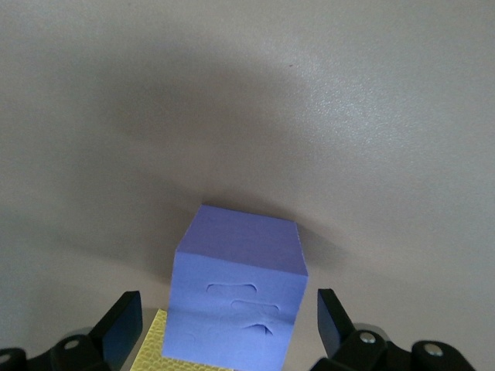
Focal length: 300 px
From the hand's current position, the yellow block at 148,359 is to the left.
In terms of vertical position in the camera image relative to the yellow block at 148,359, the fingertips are further up.
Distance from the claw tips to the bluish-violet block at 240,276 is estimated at 4 centimeters.
